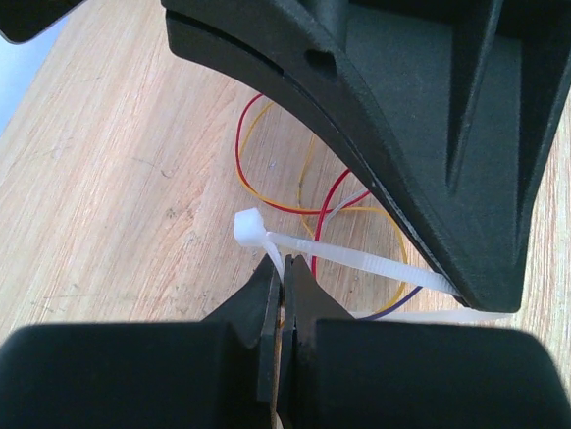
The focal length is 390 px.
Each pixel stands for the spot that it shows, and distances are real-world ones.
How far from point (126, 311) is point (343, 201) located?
177 mm

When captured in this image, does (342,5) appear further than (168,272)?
No

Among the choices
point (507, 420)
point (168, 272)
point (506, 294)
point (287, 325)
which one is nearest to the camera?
point (507, 420)

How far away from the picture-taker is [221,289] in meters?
0.254

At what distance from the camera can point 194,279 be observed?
26.6 cm

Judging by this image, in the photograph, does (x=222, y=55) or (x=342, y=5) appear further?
(x=222, y=55)

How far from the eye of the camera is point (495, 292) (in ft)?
0.321

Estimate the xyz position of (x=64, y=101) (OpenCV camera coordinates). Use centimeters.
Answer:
(-27.0, -13.8, 46.4)

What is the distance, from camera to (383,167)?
0.310 ft

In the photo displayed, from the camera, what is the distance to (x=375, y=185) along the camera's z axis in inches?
4.07

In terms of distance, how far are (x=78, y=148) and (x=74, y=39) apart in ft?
0.755

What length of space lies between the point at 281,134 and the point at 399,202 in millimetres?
205

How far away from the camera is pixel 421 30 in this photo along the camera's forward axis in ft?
0.303

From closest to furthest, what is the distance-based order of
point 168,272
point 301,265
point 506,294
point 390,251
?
point 506,294 → point 301,265 → point 390,251 → point 168,272

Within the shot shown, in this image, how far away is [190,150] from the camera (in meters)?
0.328

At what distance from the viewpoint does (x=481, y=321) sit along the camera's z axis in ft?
0.606

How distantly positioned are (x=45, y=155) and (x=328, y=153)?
1.117 ft

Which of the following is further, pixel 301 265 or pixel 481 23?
pixel 301 265

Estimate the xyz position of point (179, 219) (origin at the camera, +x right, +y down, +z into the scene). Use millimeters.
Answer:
(-83, 4, 298)

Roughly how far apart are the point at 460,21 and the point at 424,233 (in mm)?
52

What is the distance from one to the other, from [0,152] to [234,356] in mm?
568

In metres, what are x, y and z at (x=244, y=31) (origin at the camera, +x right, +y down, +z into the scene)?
(-0.010, -0.043, 0.090)

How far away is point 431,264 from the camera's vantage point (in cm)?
10.6
